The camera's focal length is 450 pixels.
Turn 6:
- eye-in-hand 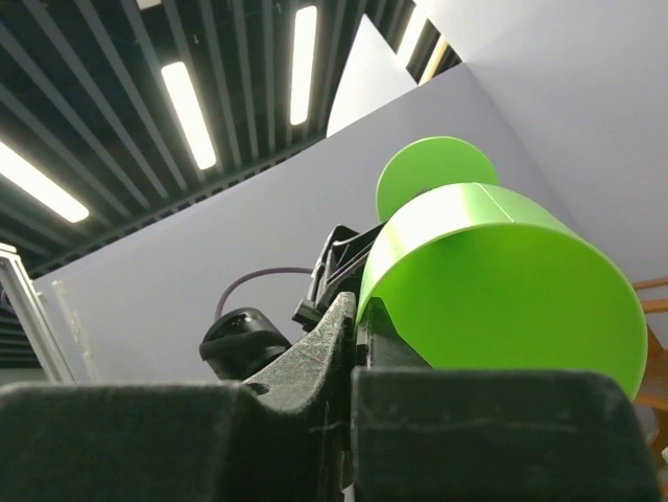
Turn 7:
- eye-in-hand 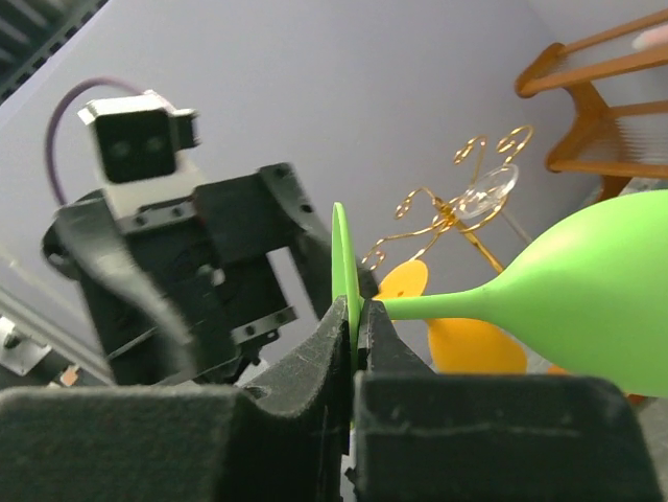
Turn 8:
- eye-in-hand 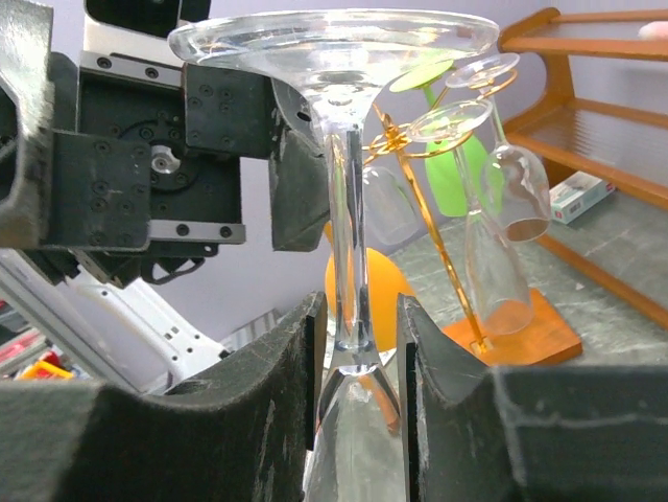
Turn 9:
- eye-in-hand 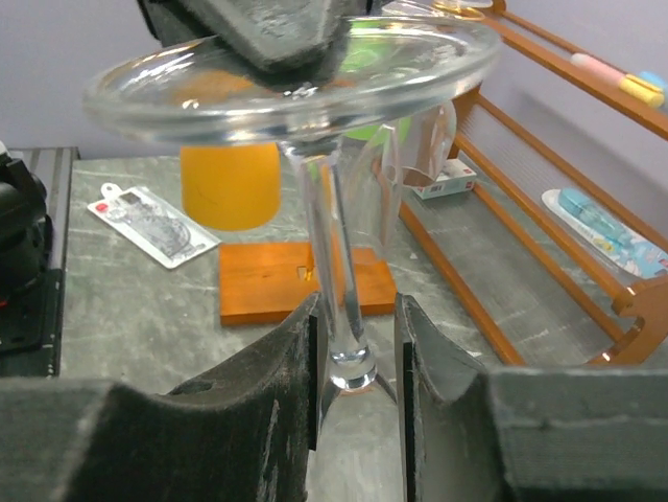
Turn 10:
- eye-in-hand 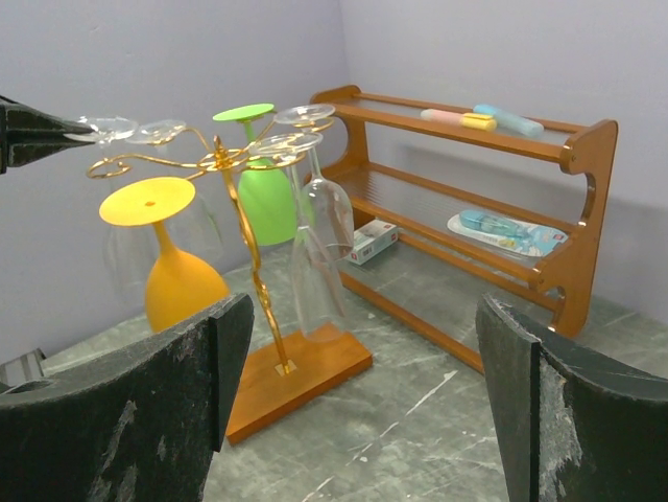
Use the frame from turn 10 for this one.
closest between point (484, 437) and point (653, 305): point (484, 437)
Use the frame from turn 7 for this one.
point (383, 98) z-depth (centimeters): 82
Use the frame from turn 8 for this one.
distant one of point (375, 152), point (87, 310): point (87, 310)
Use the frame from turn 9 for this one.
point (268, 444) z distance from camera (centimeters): 7
